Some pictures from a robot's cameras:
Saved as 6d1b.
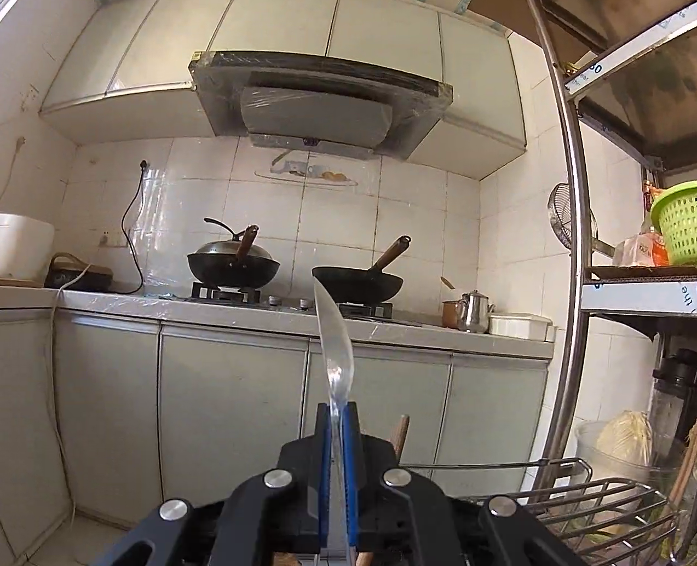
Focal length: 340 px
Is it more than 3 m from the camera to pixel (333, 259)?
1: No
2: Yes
1
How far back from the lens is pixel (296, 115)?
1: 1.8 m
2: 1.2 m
2
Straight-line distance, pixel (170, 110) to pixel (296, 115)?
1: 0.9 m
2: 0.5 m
2
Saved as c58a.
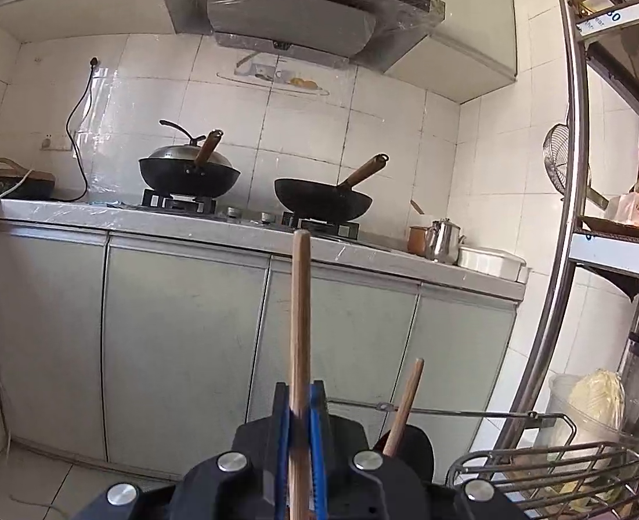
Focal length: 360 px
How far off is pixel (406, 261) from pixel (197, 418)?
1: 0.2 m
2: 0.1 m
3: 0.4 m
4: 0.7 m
4
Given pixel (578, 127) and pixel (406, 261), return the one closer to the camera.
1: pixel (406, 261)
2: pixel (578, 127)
2
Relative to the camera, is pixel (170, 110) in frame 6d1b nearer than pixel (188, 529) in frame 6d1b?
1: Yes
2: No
2
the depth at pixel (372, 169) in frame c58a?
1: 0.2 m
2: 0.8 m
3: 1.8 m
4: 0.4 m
2
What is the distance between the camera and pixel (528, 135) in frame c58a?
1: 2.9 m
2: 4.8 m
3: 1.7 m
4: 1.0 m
4
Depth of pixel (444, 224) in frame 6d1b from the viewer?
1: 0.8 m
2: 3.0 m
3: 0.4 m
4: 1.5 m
4
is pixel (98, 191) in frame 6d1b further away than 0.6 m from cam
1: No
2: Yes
2
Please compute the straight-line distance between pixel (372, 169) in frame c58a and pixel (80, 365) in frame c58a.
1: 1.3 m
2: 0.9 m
2
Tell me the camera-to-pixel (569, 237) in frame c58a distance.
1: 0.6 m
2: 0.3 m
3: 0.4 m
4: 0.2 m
3
